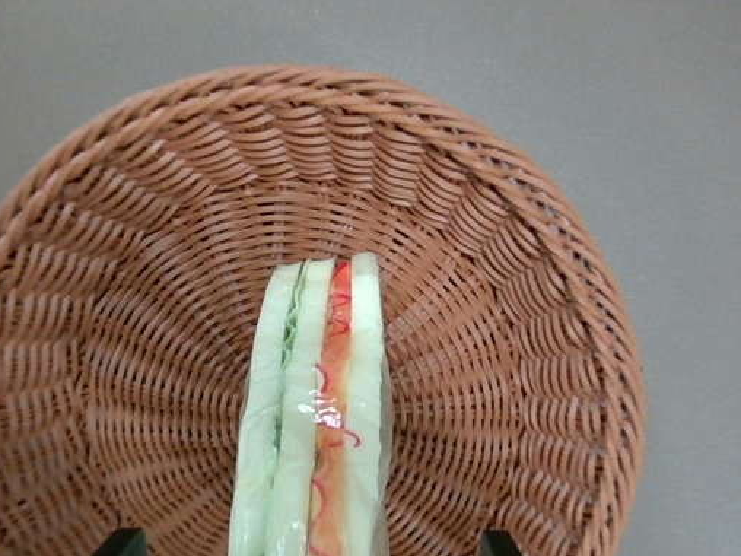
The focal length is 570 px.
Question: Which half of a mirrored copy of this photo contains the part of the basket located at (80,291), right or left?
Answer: Right

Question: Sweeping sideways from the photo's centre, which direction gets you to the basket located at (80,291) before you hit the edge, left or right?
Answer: Left

